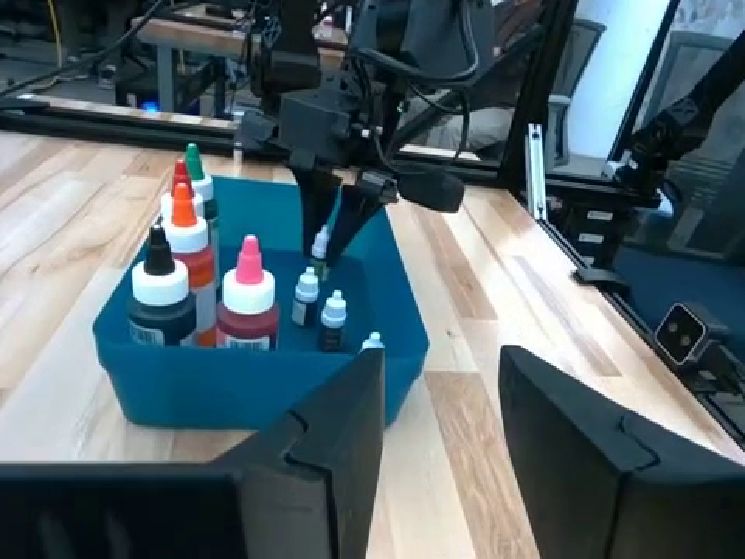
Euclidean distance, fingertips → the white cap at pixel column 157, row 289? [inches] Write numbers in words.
Eight inches.

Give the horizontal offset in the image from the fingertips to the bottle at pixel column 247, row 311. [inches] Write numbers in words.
Left four inches.

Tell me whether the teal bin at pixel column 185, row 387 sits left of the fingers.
Yes.

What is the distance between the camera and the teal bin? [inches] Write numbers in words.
Eleven inches.

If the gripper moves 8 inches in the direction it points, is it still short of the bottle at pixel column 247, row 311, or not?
No.

